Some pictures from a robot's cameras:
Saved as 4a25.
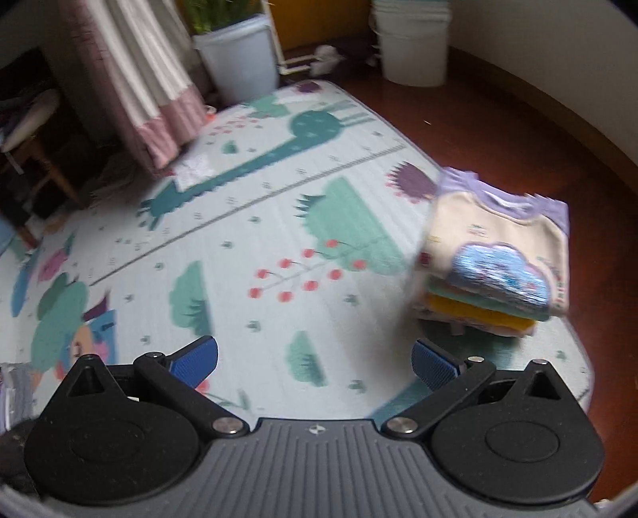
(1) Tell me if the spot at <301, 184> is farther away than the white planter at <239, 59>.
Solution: Nope.
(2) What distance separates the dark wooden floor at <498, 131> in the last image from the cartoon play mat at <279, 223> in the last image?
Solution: Around 76.1 cm.
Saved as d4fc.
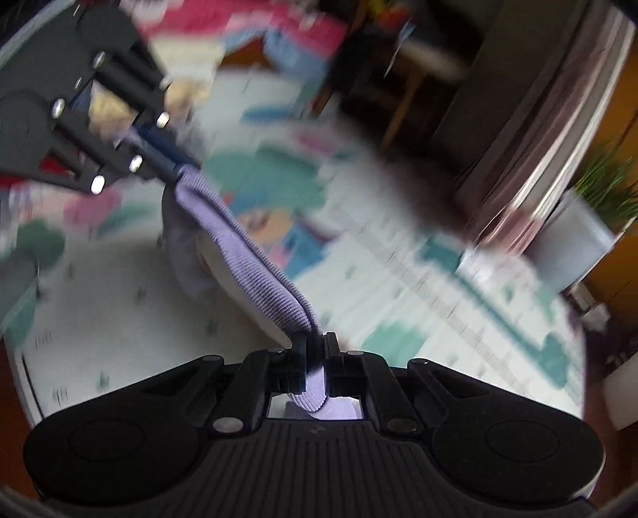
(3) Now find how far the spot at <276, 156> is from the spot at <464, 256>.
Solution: Around 64.0 cm.
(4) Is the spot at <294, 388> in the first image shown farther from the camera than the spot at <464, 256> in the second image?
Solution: Nope.
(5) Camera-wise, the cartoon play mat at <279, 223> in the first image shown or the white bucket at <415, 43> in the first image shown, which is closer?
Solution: The cartoon play mat.
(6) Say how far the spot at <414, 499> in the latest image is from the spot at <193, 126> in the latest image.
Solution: Around 76.4 cm.
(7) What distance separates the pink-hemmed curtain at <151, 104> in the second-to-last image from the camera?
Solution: Around 67.6 cm.
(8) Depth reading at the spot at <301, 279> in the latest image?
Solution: Around 55.9 cm.
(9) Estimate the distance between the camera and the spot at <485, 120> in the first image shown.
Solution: Around 79.6 cm.
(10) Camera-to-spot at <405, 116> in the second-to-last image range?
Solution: Around 85.1 cm.
